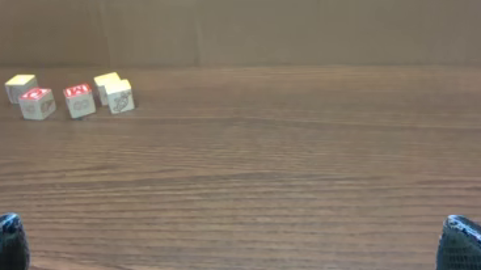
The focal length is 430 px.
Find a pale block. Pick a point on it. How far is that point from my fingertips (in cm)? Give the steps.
Where the fingertips would meet: pixel (228, 238), depth ≈ 9.5 cm
Pale block: pixel (37, 101), depth ≈ 52.7 cm
Ahead = object depth - fingertip depth = 52.7 - 9.5 = 43.2 cm
Right of the fingertips ≈ -23.9 cm
Down from the fingertips ≈ -1.1 cm
Straight-line distance = √(ahead² + right² + down²) = √(43.2² + (-23.9)² + (-1.1)²) = 49.4 cm
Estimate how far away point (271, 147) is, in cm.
44.5
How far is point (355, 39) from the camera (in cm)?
59.3
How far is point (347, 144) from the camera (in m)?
0.436
